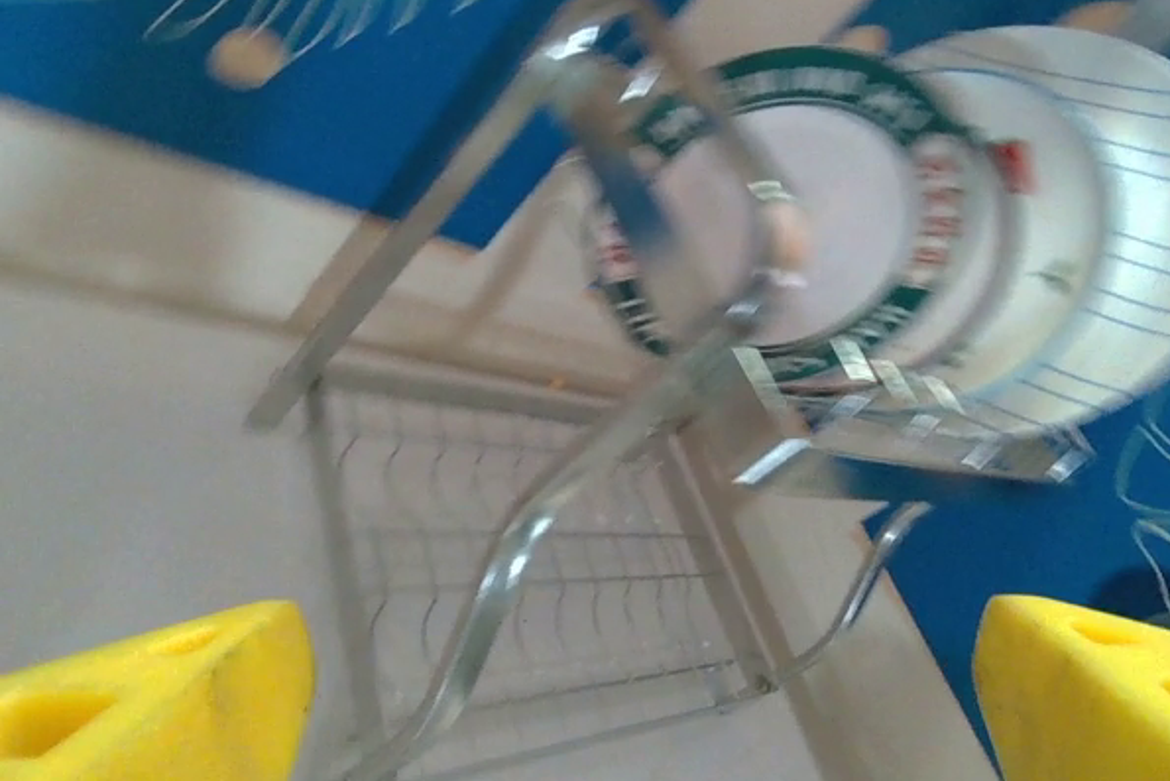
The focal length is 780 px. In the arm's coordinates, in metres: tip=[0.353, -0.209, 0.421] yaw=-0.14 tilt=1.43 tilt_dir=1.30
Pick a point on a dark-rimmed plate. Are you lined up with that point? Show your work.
Dark-rimmed plate: at (846, 195)
Where the gripper would land if lowered vertically: below the image
Offset right in the image ≈ 0.122 m
Offset up in the image ≈ 0.276 m
Image right, in the arm's axes = (cos(yaw), sin(yaw)) = (cos(-0.14), sin(-0.14)) = (0.990, -0.140)
Image up, in the arm's axes = (-sin(yaw), cos(yaw)) = (0.140, 0.990)
Move = offset right · image right + offset up · image up = 0.122 · (0.990, -0.140) + 0.276 · (0.140, 0.990) = (0.159, 0.256) m
Target = tip + move = (0.353, -0.209) + (0.159, 0.256) = (0.512, 0.047) m
Distance to move = √(0.159² + 0.256²) = 0.301 m
Lined up (within 0.02 m)? 0.301 ≥ 0.02, so no
